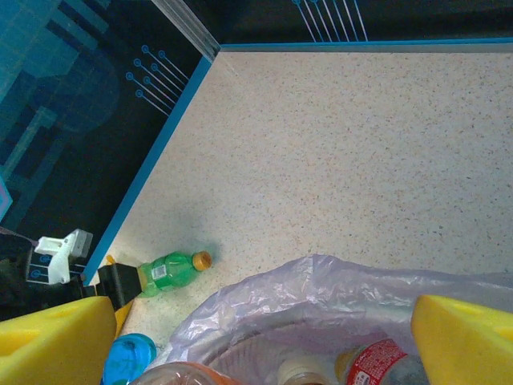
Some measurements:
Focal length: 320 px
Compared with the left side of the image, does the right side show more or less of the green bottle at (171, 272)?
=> less
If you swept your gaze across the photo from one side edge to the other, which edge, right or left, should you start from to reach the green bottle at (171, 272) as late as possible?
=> right
